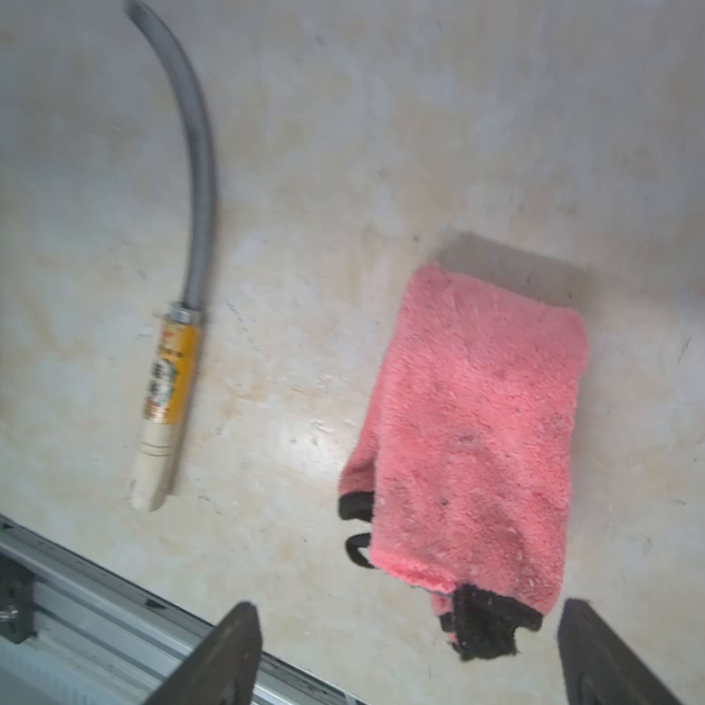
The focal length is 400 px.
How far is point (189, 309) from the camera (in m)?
0.235
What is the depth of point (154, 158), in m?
0.231
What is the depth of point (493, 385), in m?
0.157
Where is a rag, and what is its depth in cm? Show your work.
Pixel: (479, 435)
Edges: (429, 594), (530, 297)
Apparent size = sqrt((530 - 429)^2 + (594 - 297)^2) = 314 px
Actual size ≈ 12.6 cm
Depth = focal length * actual size / apparent size = 400 * 12.6 / 314 = 16.1 cm
